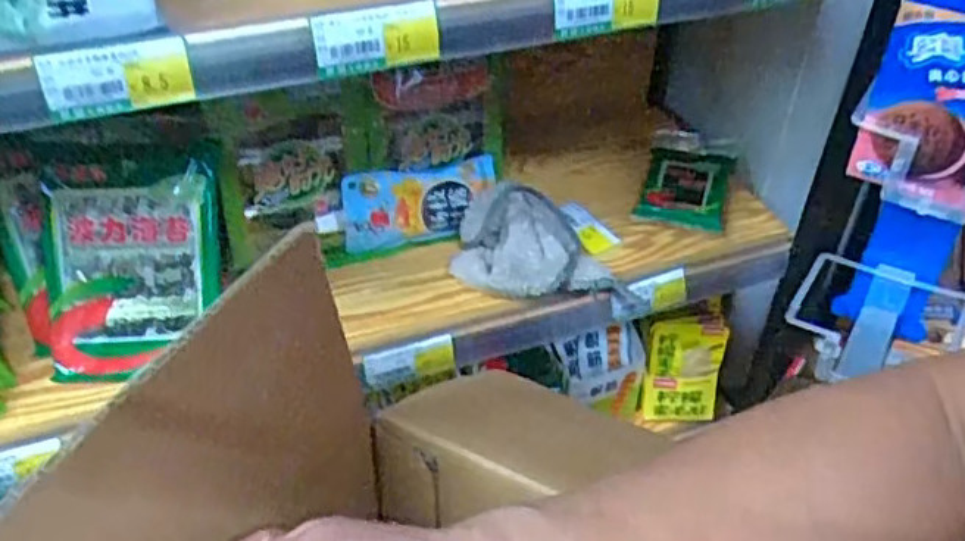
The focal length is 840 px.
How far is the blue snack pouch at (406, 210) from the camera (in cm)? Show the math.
Endpoints: (316, 219), (477, 191)
Actual span ≈ 15.9 cm
Apparent span = √((477 - 316)² + (219 - 191)²) = 163 px
Depth = focal length · actual span / apparent span = 840 · 15.9 / 163 = 81.9 cm
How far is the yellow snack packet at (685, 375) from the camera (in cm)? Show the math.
Endpoints: (685, 316), (685, 422)
Actual span ≈ 12.1 cm
Apparent span = 422 - 316 = 106 px
Depth = focal length · actual span / apparent span = 840 · 12.1 / 106 = 95.9 cm
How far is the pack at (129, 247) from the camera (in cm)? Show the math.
Endpoints: (126, 144), (126, 378)
Actual span ≈ 19.5 cm
Apparent span = 378 - 144 = 234 px
Depth = focal length · actual span / apparent span = 840 · 19.5 / 234 = 70.0 cm
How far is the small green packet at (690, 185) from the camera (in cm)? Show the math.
Endpoints: (642, 184), (727, 199)
Actual span ≈ 9.3 cm
Apparent span = √((727 - 642)² + (199 - 184)²) = 86 px
Depth = focal length · actual span / apparent span = 840 · 9.3 / 86 = 90.8 cm
